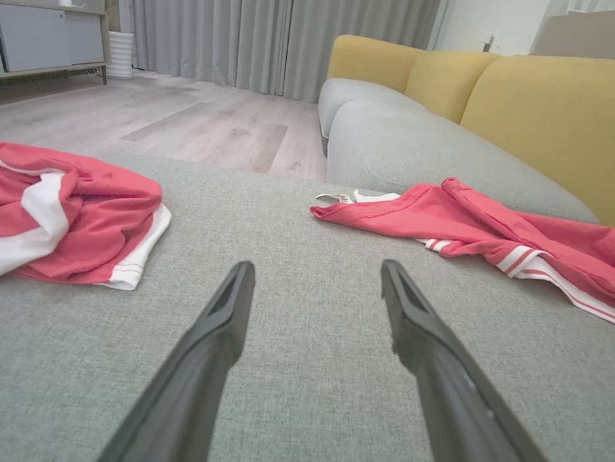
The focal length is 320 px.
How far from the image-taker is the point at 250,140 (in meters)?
1.850

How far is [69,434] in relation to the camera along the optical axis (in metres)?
0.134

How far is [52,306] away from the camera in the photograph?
186 mm

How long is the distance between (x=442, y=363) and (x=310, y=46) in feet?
12.196

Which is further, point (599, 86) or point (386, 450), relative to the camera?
point (599, 86)

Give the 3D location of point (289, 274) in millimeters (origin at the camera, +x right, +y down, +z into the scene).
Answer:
(-13, 32, 239)

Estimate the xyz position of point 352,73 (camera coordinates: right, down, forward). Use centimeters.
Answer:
(36.8, -127.5, 263.3)

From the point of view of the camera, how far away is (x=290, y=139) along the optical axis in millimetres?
2030

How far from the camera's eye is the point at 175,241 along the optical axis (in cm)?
25.5

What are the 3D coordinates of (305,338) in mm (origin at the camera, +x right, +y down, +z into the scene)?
(-1, 65, 192)

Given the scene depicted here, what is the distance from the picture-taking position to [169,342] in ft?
0.583

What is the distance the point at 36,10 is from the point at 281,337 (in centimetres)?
248.5

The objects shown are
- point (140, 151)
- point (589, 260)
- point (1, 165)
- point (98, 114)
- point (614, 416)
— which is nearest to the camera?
point (614, 416)

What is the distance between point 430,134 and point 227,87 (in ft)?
9.774

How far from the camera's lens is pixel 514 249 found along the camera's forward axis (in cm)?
27.0

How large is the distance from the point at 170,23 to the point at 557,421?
13.321 feet

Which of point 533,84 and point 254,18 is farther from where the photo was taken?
point 254,18

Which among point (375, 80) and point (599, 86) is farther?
point (375, 80)

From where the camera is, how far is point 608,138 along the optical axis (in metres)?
0.740

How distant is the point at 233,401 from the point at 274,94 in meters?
3.685

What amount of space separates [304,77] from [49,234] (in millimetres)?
3592

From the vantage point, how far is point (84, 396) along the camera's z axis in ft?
0.486

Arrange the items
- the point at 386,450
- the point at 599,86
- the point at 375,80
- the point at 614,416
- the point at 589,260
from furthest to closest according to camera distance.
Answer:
1. the point at 375,80
2. the point at 599,86
3. the point at 589,260
4. the point at 614,416
5. the point at 386,450
